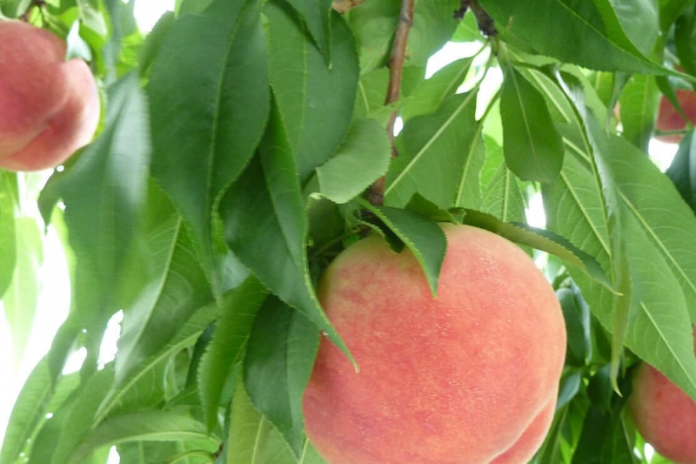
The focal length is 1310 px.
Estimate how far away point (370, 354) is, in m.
0.426
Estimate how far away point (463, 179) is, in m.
0.569
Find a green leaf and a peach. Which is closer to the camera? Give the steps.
Green leaf: at (608, 208), depth ≈ 47.0 cm
Peach: at (436, 370), depth ≈ 42.4 cm
Compare the depths: 42.4 < 47.0
Closer to the camera: peach
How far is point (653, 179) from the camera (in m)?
0.538
